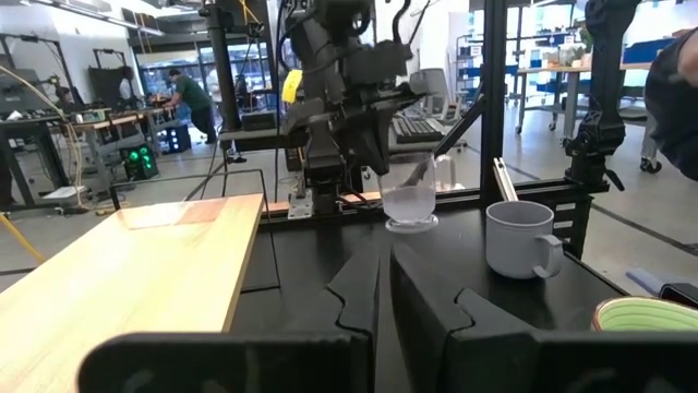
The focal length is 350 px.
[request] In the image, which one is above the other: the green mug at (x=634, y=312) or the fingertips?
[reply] the fingertips
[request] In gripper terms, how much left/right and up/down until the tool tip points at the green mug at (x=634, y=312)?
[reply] right: 21 cm, down: 12 cm
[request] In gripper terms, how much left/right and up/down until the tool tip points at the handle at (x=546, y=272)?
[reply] right: 24 cm, down: 19 cm
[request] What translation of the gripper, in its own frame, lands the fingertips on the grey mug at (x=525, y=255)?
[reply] right: 22 cm, down: 17 cm, forward: 32 cm
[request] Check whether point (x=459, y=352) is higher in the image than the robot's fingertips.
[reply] no
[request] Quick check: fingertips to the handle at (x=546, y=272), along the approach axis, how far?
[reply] about 30 cm
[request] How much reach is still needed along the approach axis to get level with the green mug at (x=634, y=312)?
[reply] about 13 cm
